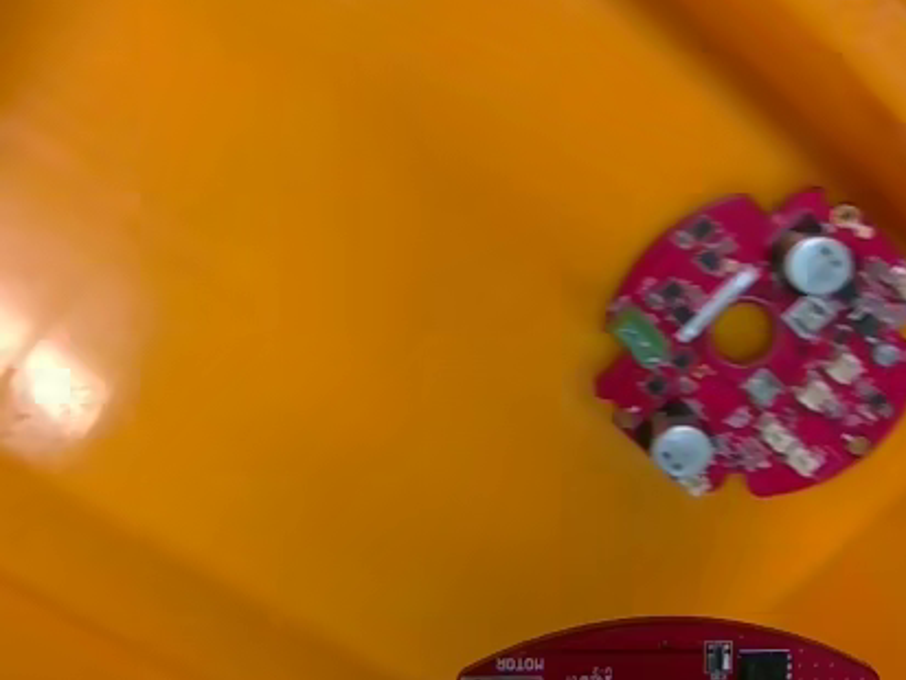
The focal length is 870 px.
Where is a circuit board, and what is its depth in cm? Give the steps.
Position in the image: (839, 360)
Edge pixels: (652, 459), (879, 233)
Span in pixels = √((879 − 652)² + (459 − 233)²) = 320 px
True span ≈ 8.8 cm
Distance from the camera = focal length × true span ÷ span in pixels = 870 × 8.8 ÷ 320 = 23.9 cm
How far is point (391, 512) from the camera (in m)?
0.273
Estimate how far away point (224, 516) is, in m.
0.271
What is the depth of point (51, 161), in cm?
22.6
